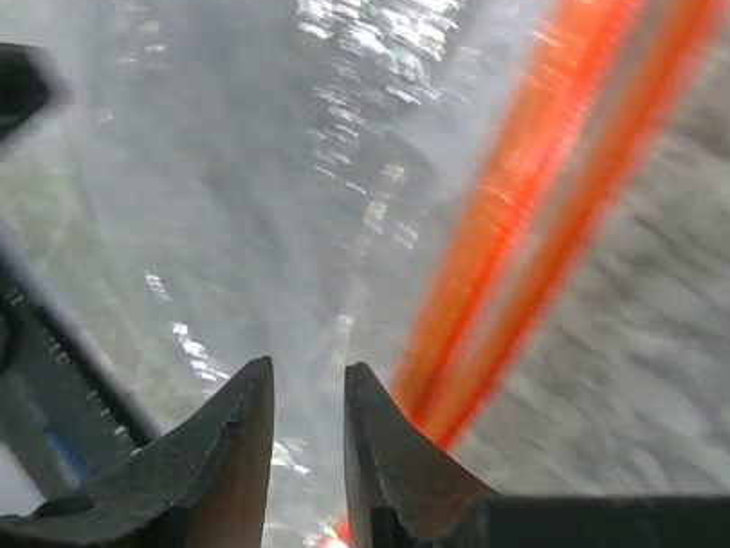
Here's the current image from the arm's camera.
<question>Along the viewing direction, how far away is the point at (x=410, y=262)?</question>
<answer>23.3 cm, roughly.</answer>
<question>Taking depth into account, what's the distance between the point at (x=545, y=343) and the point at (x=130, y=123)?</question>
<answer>About 18.9 cm.</answer>
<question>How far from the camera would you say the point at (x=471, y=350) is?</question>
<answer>Somewhere near 22.7 cm.</answer>
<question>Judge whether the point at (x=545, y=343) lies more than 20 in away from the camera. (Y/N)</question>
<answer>N</answer>
